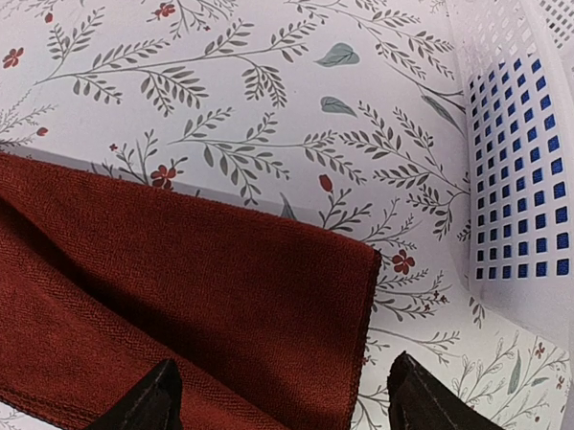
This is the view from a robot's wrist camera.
[request] Distance of the spot at pixel (65, 427) from the lens, in centimetres? Use a full sentence.
[reply] Measured from the camera, the spot at pixel (65, 427) is 11.5 centimeters away.
[request] Distance of the spot at pixel (327, 272) from the lens, in centimetres? Use a full sentence.
[reply] Measured from the camera, the spot at pixel (327, 272) is 15.5 centimeters away.
[request] Distance of the spot at pixel (367, 2) from the lens, in centimetres? Use a full sentence.
[reply] Measured from the camera, the spot at pixel (367, 2) is 20.7 centimeters away.
[request] Distance of the spot at pixel (55, 124) from the lens, in centimetres? Use a full sentence.
[reply] Measured from the camera, the spot at pixel (55, 124) is 14.5 centimeters away.
[request] Distance of the spot at pixel (199, 103) from the lens, in centimetres? Use a full sentence.
[reply] Measured from the camera, the spot at pixel (199, 103) is 16.5 centimeters away.
[request] Distance of the spot at pixel (153, 255) from the lens, in centimetres? Use a full sentence.
[reply] Measured from the camera, the spot at pixel (153, 255) is 14.2 centimeters away.
[request] Is the spot at pixel (309, 304) less than 20 centimeters away from where the picture was taken? Yes or no?
[reply] yes
